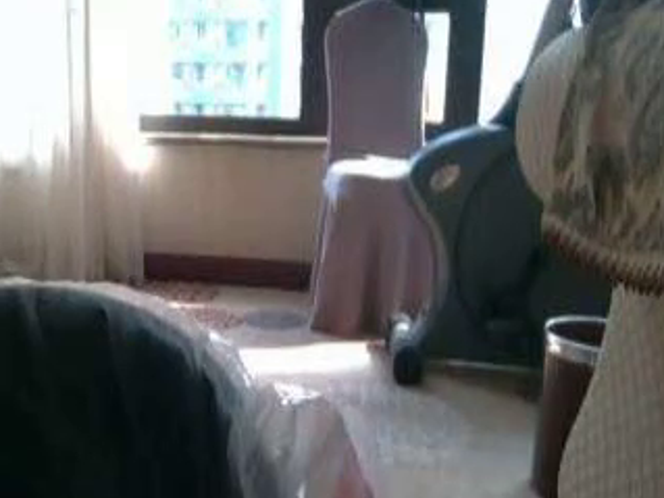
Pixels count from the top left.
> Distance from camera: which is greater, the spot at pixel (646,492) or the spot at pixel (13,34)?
The spot at pixel (13,34), by depth.
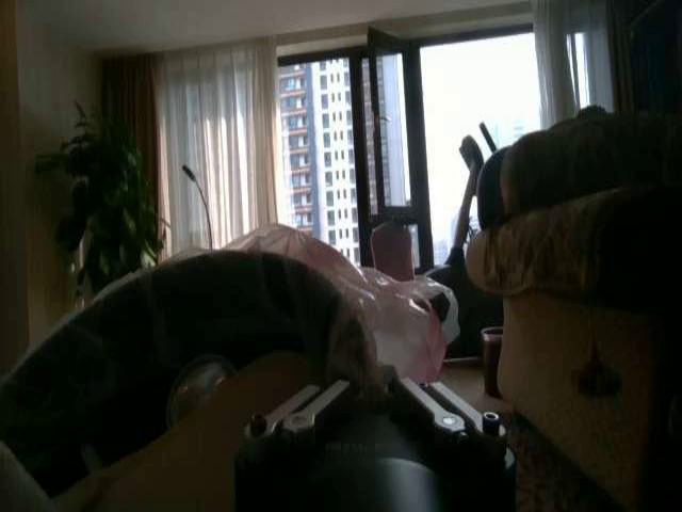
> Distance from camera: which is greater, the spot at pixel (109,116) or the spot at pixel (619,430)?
The spot at pixel (109,116), by depth.
